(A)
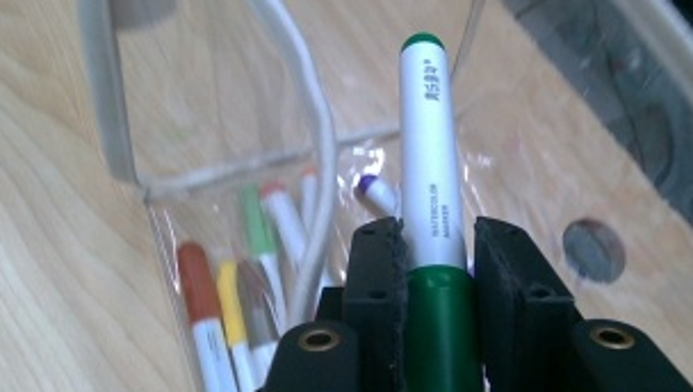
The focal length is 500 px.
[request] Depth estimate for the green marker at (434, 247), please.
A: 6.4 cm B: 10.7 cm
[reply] B
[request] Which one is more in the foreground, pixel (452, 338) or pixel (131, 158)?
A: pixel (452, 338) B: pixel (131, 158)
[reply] A
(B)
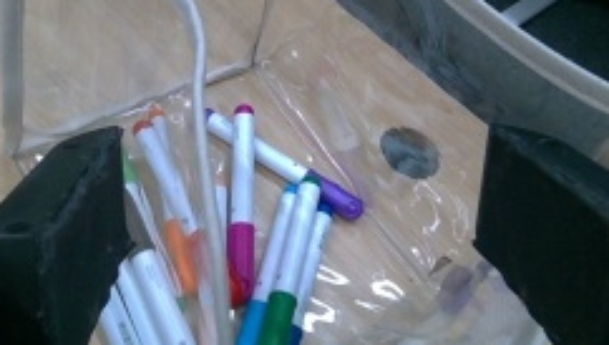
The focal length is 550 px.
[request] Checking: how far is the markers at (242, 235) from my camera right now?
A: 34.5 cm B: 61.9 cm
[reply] A
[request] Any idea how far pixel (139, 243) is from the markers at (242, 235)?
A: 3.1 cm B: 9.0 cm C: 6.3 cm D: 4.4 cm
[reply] C
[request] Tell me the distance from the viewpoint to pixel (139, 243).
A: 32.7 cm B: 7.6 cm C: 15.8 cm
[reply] A
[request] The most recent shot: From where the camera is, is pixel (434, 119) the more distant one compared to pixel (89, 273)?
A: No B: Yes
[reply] B
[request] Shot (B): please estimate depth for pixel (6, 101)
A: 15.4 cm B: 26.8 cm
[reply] B
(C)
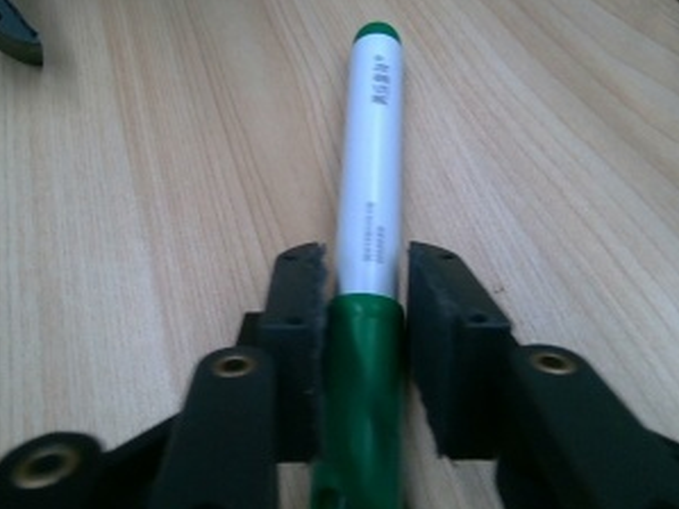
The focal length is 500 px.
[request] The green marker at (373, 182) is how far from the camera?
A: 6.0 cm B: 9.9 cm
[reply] B
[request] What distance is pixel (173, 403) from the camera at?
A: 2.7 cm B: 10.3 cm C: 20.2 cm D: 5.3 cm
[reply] B
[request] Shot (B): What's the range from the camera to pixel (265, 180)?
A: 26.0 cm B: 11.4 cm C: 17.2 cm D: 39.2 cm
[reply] D
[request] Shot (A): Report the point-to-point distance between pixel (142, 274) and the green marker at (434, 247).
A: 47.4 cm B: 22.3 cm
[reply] B
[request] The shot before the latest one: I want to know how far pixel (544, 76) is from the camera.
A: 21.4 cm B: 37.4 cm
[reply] A
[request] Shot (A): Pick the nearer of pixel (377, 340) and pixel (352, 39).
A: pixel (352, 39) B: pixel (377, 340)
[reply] B
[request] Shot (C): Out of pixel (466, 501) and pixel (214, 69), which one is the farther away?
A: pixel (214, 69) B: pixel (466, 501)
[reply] A
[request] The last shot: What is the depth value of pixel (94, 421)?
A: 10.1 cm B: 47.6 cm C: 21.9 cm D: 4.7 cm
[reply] A
